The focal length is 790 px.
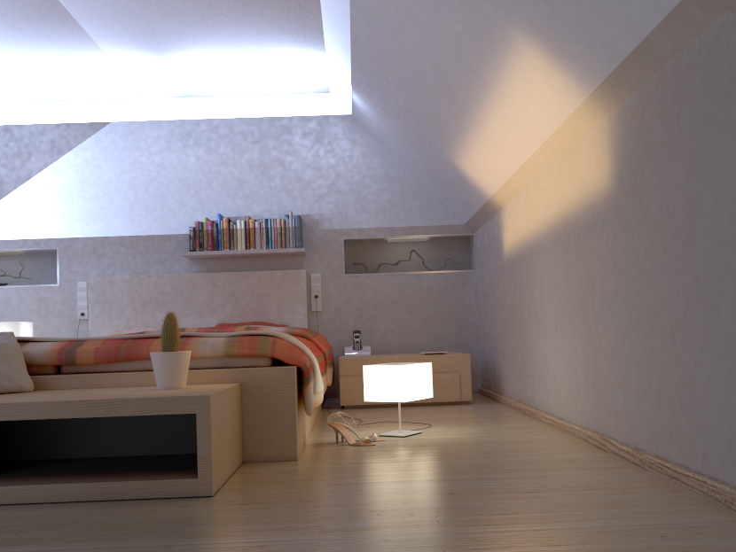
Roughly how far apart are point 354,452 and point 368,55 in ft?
8.11

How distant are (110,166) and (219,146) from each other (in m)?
0.86

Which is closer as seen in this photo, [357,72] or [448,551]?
[448,551]

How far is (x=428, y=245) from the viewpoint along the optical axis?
6.42 metres

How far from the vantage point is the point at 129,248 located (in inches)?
239

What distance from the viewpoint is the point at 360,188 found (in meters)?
6.15

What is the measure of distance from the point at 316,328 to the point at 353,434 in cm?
237

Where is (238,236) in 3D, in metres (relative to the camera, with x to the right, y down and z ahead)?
(-0.97, -0.30, 5.90)

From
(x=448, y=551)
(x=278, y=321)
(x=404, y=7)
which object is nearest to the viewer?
(x=448, y=551)

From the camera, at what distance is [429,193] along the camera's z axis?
6.15 metres

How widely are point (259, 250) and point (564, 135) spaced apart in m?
3.05

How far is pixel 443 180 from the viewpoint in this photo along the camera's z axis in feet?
18.2

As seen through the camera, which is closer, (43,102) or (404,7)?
(404,7)

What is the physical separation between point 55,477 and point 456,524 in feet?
4.38

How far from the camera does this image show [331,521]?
1980 millimetres

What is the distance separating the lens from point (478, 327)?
6.04 meters

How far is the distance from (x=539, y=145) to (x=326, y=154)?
2785 mm

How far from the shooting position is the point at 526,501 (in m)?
2.13

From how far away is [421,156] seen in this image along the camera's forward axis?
550 cm

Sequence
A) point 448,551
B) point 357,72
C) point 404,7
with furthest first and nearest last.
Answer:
point 357,72 → point 404,7 → point 448,551

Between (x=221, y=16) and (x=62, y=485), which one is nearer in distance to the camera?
(x=62, y=485)

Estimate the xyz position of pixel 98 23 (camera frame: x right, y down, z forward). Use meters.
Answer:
(-1.60, -1.50, 4.72)

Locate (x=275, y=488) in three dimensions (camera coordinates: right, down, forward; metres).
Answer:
(-0.29, 0.67, 2.45)
